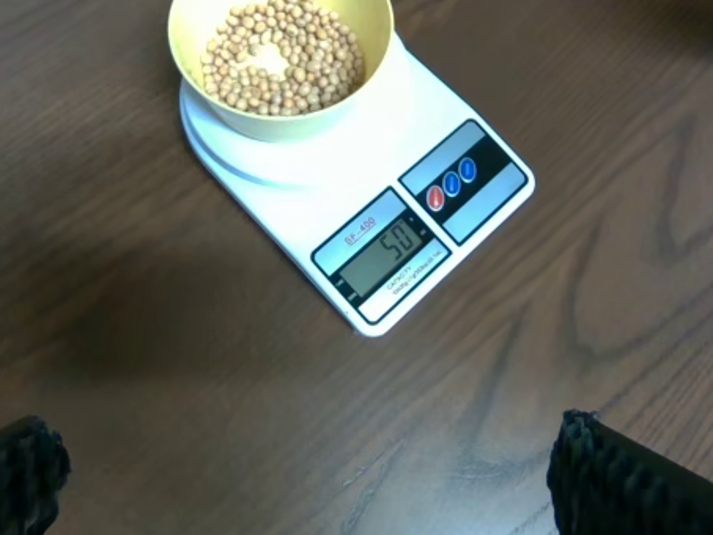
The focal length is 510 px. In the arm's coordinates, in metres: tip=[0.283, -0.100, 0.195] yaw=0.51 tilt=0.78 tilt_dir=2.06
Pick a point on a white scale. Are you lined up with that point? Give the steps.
White scale: pixel (378, 197)
Spot straight below the gripper: (302, 446)
Error right in the image ~ 0.045 m
Error up in the image ~ 0.141 m
Image right, in the arm's axes = (cos(yaw), sin(yaw)) = (cos(0.51), sin(0.51)) = (0.873, 0.488)
Image up, in the arm's axes = (-sin(yaw), cos(yaw)) = (-0.488, 0.873)
Move = error right * image right + error up * image up = 0.045 * (0.873, 0.488) + 0.141 * (-0.488, 0.873) = (-0.030, 0.145) m
Target = tip + move = (0.283, -0.100) + (-0.030, 0.145) = (0.253, 0.045) m
Length of the move = sqrt((-0.030)**2 + 0.145**2) = 0.148 m
Lined up (within 0.02 m)? 0.148 >= 0.02, so no
